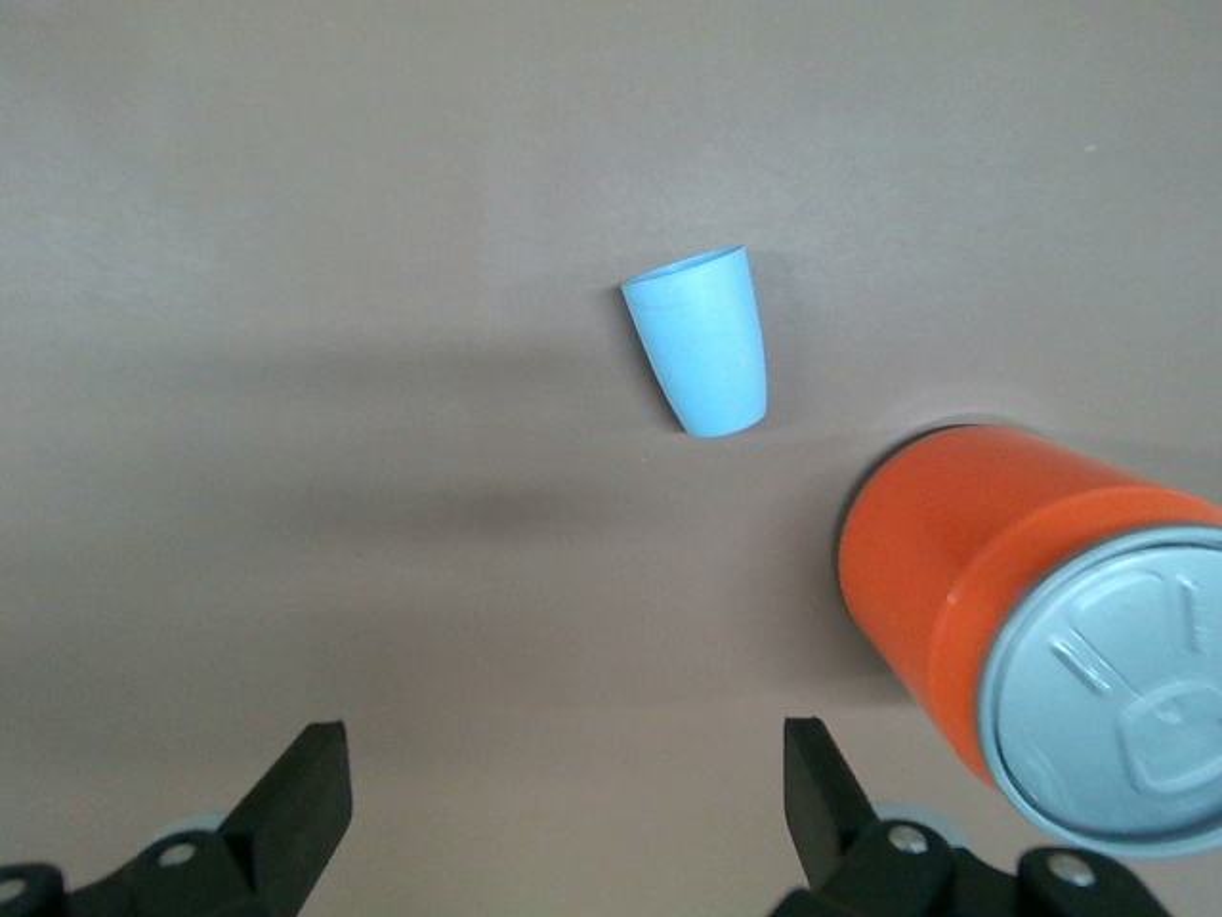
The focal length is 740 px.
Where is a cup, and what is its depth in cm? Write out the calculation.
Location: (699, 346)
Edges: (649, 366), (762, 329)
Size in the image = √((762 − 649)² + (366 − 329)²) = 119 px
True size ≈ 7.2 cm
Distance = focal length × true size ÷ size in the image = 740 × 7.2 ÷ 119 = 44.8 cm
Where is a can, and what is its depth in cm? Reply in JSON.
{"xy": [955, 572], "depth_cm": 36.3}
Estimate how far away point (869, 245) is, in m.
0.483
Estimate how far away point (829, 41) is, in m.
0.454
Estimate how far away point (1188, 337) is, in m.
0.489
